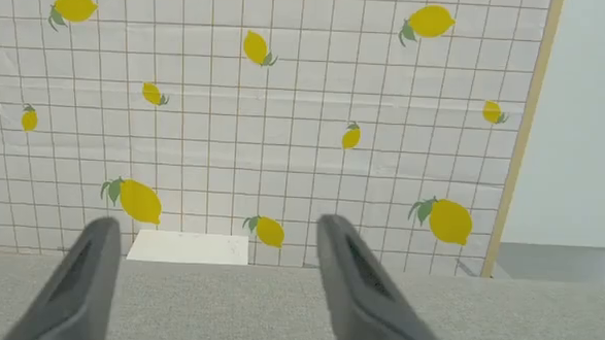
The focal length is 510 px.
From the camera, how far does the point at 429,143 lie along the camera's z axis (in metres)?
0.939

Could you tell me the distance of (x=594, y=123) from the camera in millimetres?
1159

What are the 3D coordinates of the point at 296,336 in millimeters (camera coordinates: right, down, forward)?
(-5, 118, 358)

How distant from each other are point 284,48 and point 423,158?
1.022ft

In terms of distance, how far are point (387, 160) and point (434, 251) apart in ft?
0.694

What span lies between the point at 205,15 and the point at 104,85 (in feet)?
0.694

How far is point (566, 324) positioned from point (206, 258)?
59.3 centimetres

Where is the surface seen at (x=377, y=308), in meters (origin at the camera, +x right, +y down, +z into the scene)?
(0.012, 0.023, 0.088)

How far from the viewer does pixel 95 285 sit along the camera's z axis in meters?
0.083

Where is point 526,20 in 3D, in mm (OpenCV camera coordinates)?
(346, -237, 889)

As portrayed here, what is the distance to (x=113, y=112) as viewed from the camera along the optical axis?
86.1cm

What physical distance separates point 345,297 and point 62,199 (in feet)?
3.079

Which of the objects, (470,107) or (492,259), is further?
(492,259)

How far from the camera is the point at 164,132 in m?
0.883

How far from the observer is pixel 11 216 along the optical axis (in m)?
0.906

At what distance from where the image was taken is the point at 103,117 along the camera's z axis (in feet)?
2.825

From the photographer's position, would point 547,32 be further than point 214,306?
Yes

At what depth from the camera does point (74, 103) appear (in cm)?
84.6

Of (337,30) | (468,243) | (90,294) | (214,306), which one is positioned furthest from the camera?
(468,243)

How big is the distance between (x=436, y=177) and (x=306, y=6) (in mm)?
379

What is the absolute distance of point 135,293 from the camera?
1.275 feet

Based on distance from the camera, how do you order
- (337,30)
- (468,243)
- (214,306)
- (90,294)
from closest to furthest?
(90,294)
(214,306)
(337,30)
(468,243)

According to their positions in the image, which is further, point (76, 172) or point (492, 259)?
point (492, 259)
